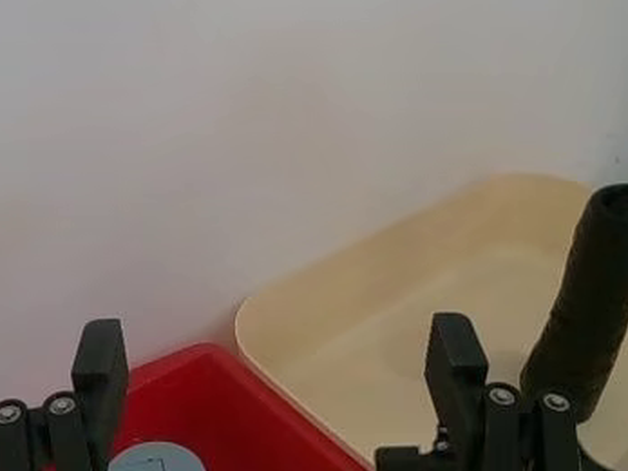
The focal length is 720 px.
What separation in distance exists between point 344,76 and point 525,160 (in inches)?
10.64

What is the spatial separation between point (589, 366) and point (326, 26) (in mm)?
258

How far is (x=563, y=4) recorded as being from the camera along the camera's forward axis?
0.591 m

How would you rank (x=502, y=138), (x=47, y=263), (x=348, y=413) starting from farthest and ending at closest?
(x=502, y=138)
(x=348, y=413)
(x=47, y=263)

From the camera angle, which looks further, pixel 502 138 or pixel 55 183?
pixel 502 138

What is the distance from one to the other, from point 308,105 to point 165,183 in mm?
105

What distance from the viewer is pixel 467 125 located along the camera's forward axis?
1.858 feet

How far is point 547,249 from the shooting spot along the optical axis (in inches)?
25.13

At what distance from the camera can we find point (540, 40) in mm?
587

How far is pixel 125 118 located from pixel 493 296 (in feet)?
1.192

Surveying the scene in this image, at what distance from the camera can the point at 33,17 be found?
0.974ft

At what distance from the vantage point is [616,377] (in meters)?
0.524

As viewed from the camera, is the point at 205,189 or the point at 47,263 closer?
the point at 47,263

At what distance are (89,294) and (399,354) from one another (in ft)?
0.811

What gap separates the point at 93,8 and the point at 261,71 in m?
0.108

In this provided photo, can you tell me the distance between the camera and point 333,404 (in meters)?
0.485

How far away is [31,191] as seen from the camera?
12.87 inches

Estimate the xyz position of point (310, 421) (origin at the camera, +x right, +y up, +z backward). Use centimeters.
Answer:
(-0.2, -9.9, -37.8)

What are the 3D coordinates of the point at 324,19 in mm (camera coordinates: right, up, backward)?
(5, 123, -415)

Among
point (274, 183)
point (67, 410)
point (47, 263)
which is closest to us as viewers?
point (67, 410)

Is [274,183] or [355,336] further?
[355,336]

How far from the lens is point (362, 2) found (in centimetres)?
43.1

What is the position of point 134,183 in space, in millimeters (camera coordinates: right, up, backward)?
(-93, 27, -367)
